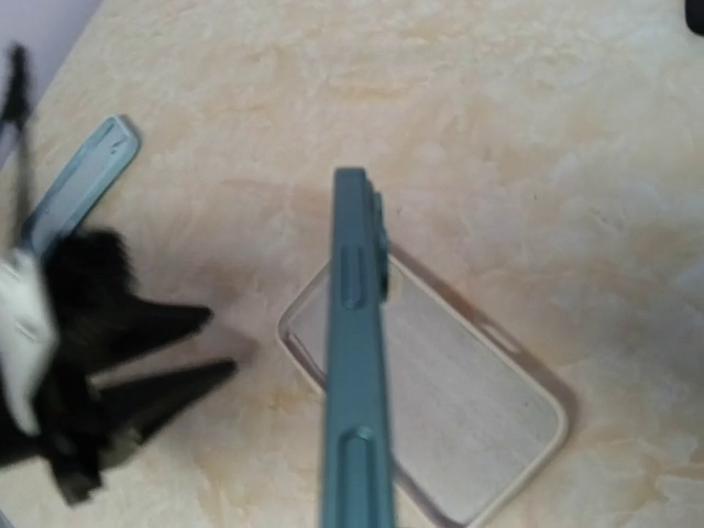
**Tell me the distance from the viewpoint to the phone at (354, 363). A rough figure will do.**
About 7 cm from the camera.

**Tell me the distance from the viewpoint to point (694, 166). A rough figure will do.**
About 23 cm from the camera.

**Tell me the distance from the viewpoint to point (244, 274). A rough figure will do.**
About 34 cm from the camera.

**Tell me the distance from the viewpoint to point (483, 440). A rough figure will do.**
About 23 cm from the camera.

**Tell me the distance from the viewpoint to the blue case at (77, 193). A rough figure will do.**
About 48 cm from the camera.

